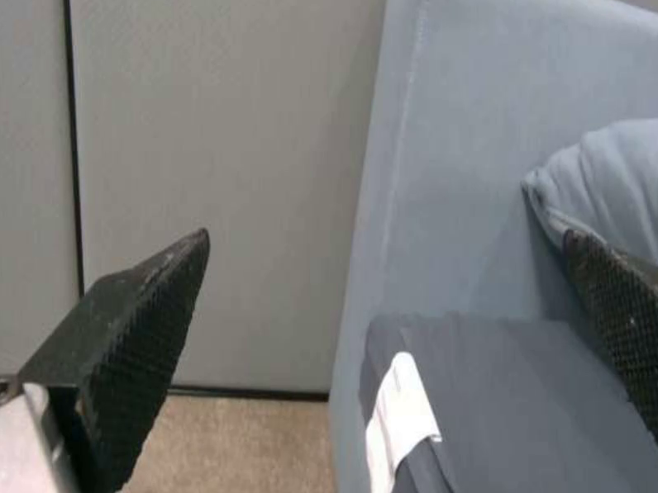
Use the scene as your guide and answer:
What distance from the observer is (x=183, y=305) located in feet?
0.34

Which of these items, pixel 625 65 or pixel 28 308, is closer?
pixel 625 65

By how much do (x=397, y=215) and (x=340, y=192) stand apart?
161 millimetres

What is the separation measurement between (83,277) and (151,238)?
0.10m

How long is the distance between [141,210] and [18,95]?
0.16 metres

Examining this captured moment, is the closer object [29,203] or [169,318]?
[169,318]

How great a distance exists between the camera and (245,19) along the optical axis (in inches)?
17.65

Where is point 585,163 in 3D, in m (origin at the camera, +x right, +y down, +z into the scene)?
(0.219, -0.053, 0.328)

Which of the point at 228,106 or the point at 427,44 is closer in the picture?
the point at 427,44

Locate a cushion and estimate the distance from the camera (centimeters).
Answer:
(656,180), 27.9 centimeters

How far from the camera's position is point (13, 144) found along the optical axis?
48.5 cm

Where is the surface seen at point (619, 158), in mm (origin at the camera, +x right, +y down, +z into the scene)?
(236, -53, 310)

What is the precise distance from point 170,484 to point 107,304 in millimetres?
569

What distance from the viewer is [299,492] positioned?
2.010 feet

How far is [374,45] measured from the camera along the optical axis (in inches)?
18.16

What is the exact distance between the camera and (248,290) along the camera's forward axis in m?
0.58

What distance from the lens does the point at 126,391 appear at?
0.08m

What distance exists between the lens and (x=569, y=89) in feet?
1.13
